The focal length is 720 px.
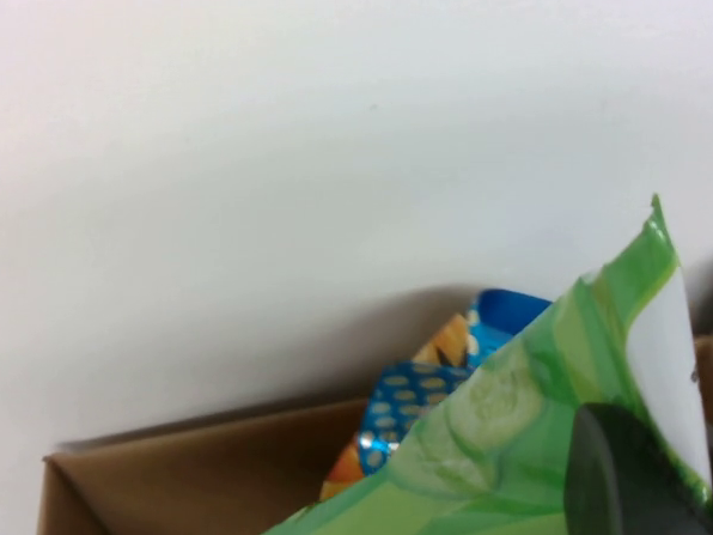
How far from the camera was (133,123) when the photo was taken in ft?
0.766

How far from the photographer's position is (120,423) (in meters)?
0.345

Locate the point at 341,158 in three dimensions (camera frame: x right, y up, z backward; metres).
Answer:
(-0.005, 0.039, -0.258)

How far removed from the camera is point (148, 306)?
0.293 metres

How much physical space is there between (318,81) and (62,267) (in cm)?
11.9

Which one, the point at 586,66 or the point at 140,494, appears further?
the point at 140,494

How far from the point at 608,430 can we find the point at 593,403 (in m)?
0.011

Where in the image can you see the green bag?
[532, 457]

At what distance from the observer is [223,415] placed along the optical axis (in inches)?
14.00

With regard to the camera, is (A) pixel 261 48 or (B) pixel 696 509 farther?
(A) pixel 261 48

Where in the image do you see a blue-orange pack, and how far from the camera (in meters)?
(398, 396), 0.265 meters

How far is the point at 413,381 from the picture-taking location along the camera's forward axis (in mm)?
274

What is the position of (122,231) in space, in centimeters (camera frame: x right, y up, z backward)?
(-8.5, 1.3, -26.3)

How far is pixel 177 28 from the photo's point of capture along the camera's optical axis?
0.706 feet

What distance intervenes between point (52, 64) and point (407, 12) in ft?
0.353

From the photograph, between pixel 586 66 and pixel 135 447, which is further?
pixel 135 447

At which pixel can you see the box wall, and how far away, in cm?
[172,482], 34.4 cm

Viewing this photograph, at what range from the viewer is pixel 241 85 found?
0.231 meters

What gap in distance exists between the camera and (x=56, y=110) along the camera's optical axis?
0.739ft

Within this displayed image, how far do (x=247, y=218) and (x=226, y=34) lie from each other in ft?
0.237
